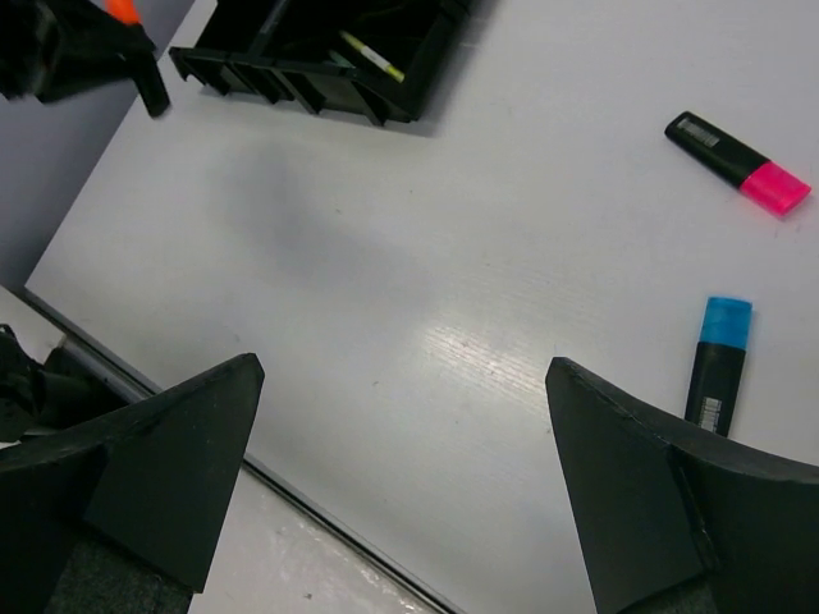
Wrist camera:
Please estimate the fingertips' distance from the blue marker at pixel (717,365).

25.5 centimetres

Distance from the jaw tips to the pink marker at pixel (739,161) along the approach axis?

21.8 centimetres

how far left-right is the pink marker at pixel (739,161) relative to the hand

right by 22.6 centimetres

